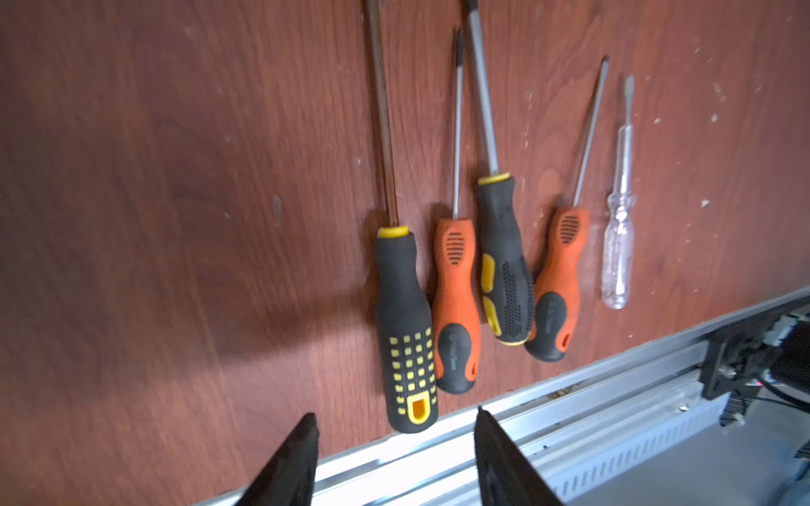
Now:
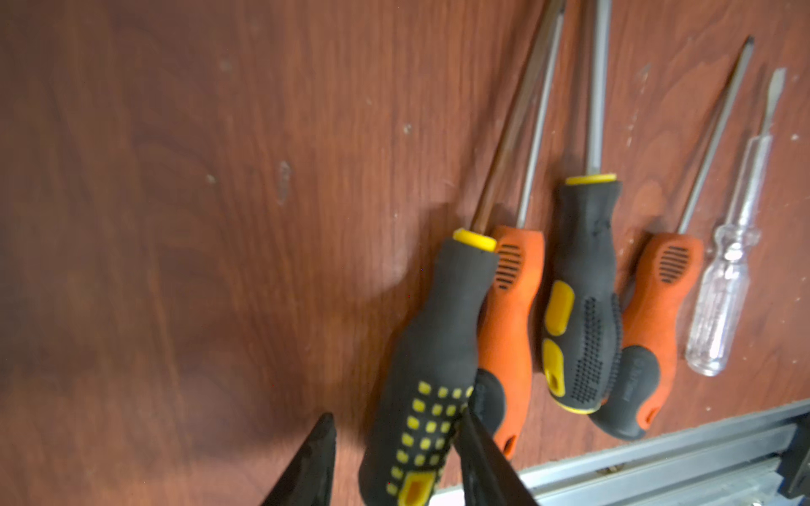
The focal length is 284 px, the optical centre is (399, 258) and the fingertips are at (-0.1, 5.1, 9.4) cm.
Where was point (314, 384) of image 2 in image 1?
[316, 351]
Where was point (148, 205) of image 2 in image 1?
[186, 238]
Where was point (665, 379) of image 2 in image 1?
[571, 313]
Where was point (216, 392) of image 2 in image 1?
[246, 366]
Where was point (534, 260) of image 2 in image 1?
[469, 240]
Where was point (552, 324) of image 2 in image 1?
[484, 285]
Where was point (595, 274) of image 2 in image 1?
[506, 245]
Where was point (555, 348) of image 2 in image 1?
[489, 302]
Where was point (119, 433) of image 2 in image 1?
[181, 404]
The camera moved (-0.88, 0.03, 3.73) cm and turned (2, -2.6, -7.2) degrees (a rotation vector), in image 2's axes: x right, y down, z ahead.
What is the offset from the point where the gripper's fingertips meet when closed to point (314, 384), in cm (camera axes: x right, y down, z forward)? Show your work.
Same point in image 1: (316, 351)
Lens distortion: small
With the camera's turn undone = (316, 351) rotated by (-2, 2.6, 7.2) degrees = (317, 350)
Disparity in y = 350 − 384 = -34 px
Pixels from centre = 350 − 258 = 92 px
Depth = (focal length × move down − pixels from centre × move ahead) / disparity = (284 × 0.03 − 92 × 3.73) / (-34) = (8.52 − 343.16) / (-34) = -334.64 / (-34) = 9.8 cm
Right of the camera ≈ -2.9 cm
Down from the camera ≈ 4.1 cm
Offset = (right, down, depth) − fingertips = (-2.9, 4.1, 9.8) − (-0.1, 5.1, 9.4) = (-2.8, -1.0, 0.4) cm
Between the fingers? maybe
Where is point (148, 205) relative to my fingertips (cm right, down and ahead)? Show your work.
Same point in image 1: (186, 238)
Lens distortion: small
With the camera's turn undone = (186, 238) rotated by (-2, 2.6, 7.2) degrees = (210, 224)
Disparity in x = 210 − 148 = 62 px
Pixels from centre = 210 − 399 = -189 px
Depth = (focal length × move right − pixels from centre × move ahead) / disparity = (284 × (-0.88) − (-189) × 3.73) / 62 = (-249.92 − (-704.97)) / 62 = 455.05 / 62 = 7.3 cm
Right of the camera = (x − centre x) × depth / focal length = (148 − 399) × 7.3 / 284 = -6.5 cm
Down from the camera = (y − centre y) × depth / focal length = (205 − 258) × 7.3 / 284 = -1.4 cm
Offset = (right, down, depth) − fingertips = (-6.5, -1.4, 7.3) − (-0.1, 5.1, 9.4) = (-6.4, -6.5, -2.1) cm
Between the fingers? no
